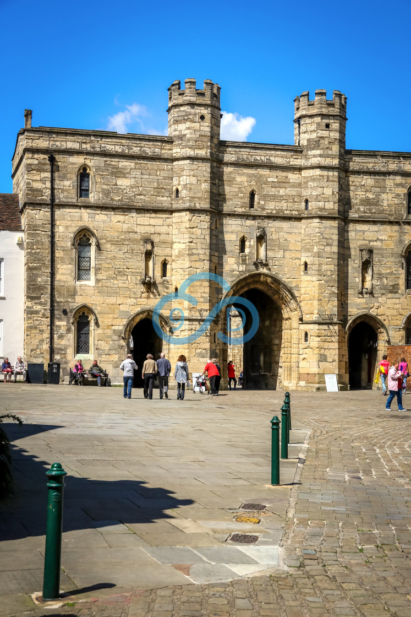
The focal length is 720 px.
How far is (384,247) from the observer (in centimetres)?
3189

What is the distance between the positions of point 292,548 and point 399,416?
13.2m

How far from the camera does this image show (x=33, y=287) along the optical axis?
2839cm

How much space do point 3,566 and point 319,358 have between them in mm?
25570

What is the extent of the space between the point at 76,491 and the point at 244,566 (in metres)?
2.97

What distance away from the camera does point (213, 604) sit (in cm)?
490

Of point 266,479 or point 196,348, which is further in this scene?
point 196,348

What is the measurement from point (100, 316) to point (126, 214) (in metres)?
4.30

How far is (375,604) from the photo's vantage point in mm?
5004

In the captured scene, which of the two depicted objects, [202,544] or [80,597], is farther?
[202,544]

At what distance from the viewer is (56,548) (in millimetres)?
4758

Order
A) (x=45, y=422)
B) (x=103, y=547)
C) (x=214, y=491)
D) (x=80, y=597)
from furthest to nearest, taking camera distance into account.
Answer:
(x=45, y=422)
(x=214, y=491)
(x=103, y=547)
(x=80, y=597)

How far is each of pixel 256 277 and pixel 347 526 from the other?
2392cm

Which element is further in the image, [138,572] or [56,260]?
[56,260]

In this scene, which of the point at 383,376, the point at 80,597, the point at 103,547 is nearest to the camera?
the point at 80,597

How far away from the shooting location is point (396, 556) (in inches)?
240

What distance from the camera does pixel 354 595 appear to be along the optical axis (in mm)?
5168

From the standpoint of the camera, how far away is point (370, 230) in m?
31.8

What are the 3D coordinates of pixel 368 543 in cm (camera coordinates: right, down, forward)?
(146, 210, 646)

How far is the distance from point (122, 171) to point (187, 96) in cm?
403

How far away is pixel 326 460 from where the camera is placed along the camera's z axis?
11.0 metres

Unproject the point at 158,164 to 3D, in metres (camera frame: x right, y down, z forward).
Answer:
(-1.95, -5.92, 29.75)

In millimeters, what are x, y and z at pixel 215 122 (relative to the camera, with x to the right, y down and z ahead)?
(410, -7680, 29891)
